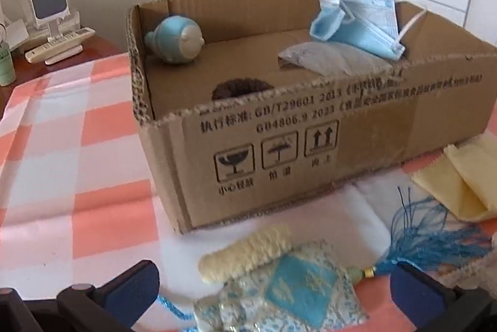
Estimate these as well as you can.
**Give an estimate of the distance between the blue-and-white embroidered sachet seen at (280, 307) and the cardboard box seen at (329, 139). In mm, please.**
Looks like 93 millimeters.

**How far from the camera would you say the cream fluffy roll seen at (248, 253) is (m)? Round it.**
About 0.16 meters from the camera.

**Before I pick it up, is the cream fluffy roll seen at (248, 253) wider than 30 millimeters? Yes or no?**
no

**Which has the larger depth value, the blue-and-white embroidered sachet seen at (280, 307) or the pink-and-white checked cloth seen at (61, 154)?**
The pink-and-white checked cloth is deeper.

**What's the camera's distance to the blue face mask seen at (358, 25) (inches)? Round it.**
13 inches.

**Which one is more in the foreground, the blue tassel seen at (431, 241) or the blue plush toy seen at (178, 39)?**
The nearer one is the blue tassel.

